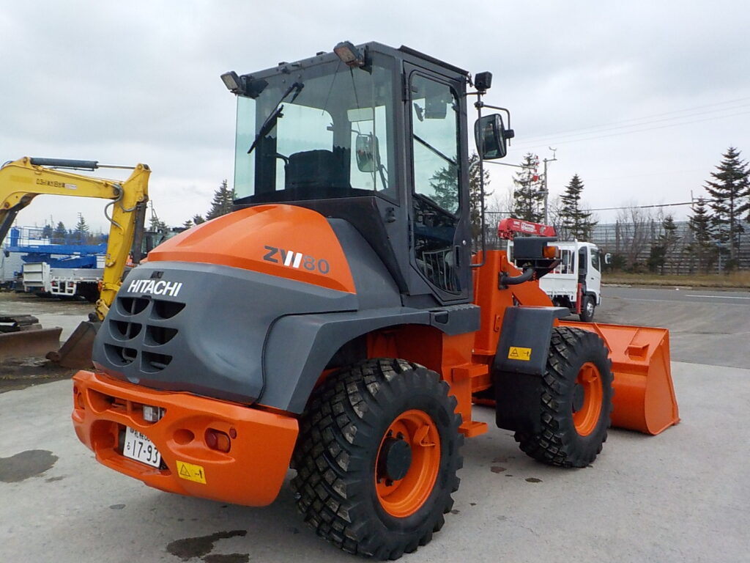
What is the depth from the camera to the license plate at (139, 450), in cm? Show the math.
Edges: (123, 441), (160, 455)
Physical span across the line of sight ≈ 19.1 cm
Span in pixels = √((160 − 123)² + (455 − 441)²) = 40 px
Focal length ≈ 650 px
Depth = focal length × physical span / span in pixels = 650 × 19.1 / 40 = 310.4 cm
